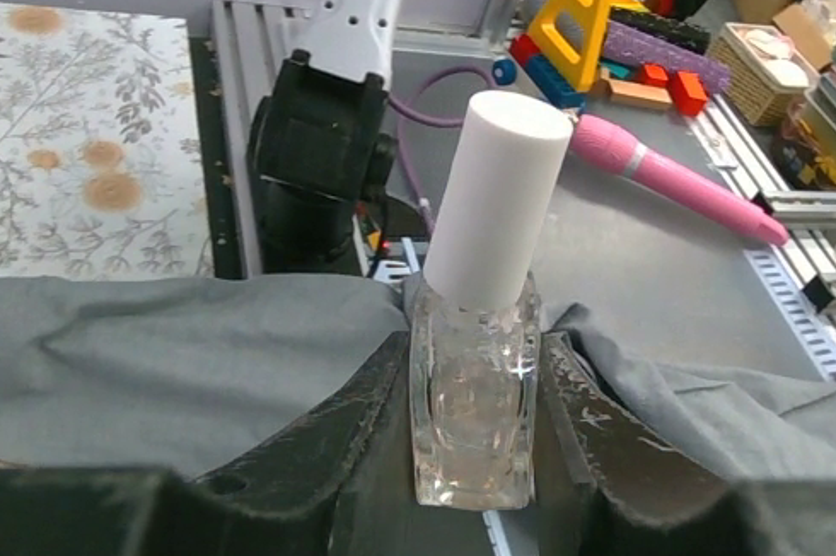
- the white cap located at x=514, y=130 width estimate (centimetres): 1.5
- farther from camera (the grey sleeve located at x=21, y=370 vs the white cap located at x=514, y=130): grey sleeve
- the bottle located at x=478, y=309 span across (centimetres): 2.0
